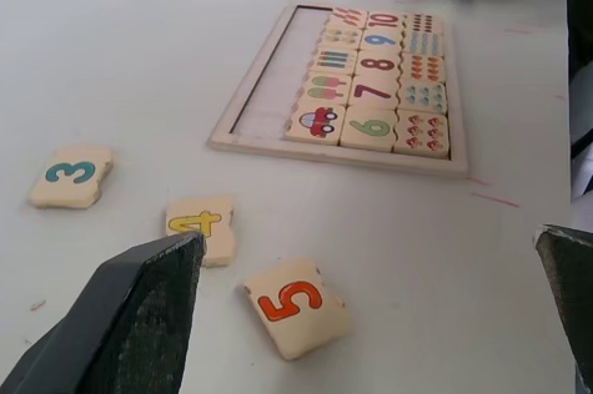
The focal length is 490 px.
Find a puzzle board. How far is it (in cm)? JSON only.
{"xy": [260, 122], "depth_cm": 26.2}
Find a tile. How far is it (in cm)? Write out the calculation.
Position in the image: (302, 316)
Opposite edges: (264, 323), (329, 291)
Span in the image = sqrt((329 - 264)^2 + (323 - 291)^2) = 72 px
Actual span ≈ 2.5 cm
Distance from the camera = focal length * actual span / span in the image = 490 * 2.5 / 72 = 17.0 cm
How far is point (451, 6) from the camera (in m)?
0.41
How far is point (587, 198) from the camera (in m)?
0.50
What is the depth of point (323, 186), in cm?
23.0
